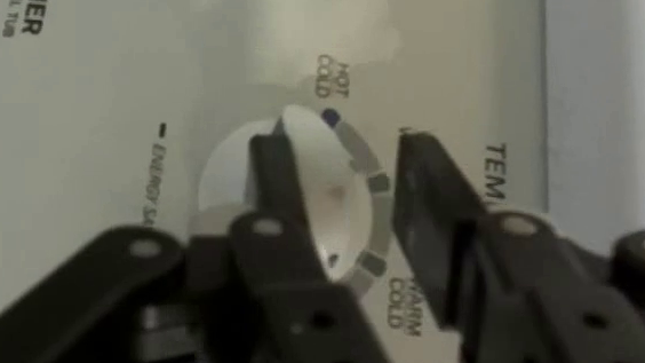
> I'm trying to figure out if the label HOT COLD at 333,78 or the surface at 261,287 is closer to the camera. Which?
The surface at 261,287
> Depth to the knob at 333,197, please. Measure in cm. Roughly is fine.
Approximately 18 cm
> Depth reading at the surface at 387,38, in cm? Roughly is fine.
Approximately 21 cm
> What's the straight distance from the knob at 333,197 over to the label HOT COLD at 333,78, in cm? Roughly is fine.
Approximately 3 cm
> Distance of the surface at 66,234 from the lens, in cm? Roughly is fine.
Approximately 18 cm
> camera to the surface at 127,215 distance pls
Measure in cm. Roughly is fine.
Approximately 18 cm
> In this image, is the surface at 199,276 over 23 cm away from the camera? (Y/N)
N
